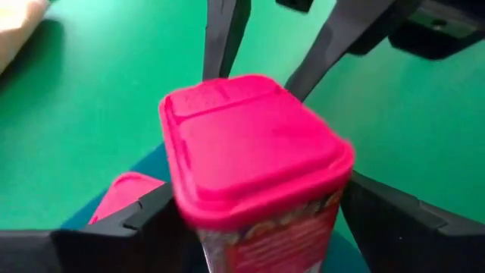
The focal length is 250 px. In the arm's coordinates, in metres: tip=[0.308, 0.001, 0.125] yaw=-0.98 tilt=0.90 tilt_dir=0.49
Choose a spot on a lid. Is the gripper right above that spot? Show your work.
Lid: at (260, 158)
Going straight down, the gripper lands at: (267, 181)
Offset right in the picture ≈ -0.012 m
Offset up in the picture ≈ -0.010 m (measured parallel to the ground, though from here the point appears above the landing spot)
Picture right, in the arm's axes = (cos(yaw), sin(yaw)) = (cos(-0.98), sin(-0.98)) = (0.557, -0.830)
Picture up, in the arm's axes = (-sin(yaw), cos(yaw)) = (0.830, 0.557)
Move = offset right × picture right + offset up × picture up = -0.012 × (0.557, -0.830) + (-0.010) × (0.830, 0.557) = (-0.015, 0.004) m
New position = tip + move = (0.308, 0.001) + (-0.015, 0.004) = (0.293, 0.005) m
Length of the move = √((-0.015)² + 0.004²) = 0.016 m
Lined up (within 0.02 m)? 0.016 < 0.02, so yes
